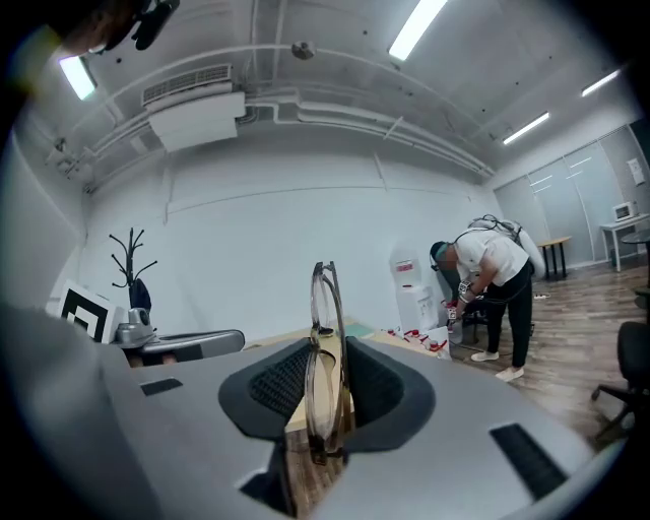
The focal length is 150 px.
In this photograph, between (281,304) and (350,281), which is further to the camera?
(350,281)

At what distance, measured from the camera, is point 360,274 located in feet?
5.595

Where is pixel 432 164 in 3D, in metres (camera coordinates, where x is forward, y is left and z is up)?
(2.513, -2.145, 1.969)

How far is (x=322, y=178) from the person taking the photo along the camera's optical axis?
5.987ft

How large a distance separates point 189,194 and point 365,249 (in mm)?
2219

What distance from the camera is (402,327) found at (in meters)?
1.682

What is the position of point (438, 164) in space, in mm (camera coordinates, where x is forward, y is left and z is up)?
(2584, -2377, 2063)

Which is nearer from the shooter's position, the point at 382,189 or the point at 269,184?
the point at 269,184

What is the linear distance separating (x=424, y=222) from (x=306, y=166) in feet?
6.173

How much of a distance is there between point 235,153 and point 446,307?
11.557 ft

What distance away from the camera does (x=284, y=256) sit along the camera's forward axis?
1.551 meters

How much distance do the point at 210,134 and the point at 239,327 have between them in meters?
2.232

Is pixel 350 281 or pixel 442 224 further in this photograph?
pixel 442 224

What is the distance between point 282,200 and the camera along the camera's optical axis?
5.419 feet

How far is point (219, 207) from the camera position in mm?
1466

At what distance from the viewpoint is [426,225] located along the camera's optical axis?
2.096m

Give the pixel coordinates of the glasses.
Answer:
(325, 355)

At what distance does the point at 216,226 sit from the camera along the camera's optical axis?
142.6 cm
